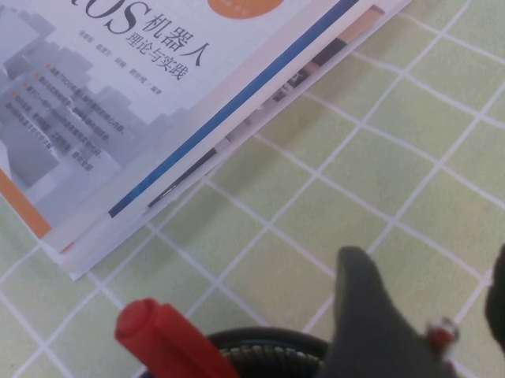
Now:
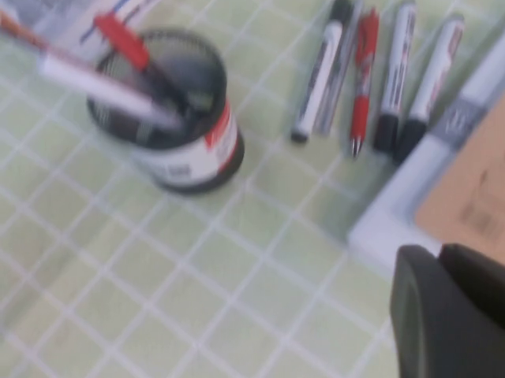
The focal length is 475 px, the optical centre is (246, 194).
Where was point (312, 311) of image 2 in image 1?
out of view
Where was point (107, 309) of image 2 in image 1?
out of view
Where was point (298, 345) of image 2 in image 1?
out of view
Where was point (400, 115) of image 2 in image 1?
out of view
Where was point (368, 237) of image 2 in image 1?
out of view
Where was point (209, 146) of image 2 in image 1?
out of view
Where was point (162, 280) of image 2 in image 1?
out of view
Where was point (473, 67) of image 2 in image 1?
out of view
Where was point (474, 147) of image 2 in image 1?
out of view
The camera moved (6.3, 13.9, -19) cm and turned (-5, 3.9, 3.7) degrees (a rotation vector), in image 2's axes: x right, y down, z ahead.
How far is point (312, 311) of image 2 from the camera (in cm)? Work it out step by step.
In image 1: out of view, so can't triangulate
Depth: about 33.0 cm
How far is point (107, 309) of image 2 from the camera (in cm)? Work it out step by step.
In image 1: out of view, so can't triangulate
Depth: about 35.3 cm
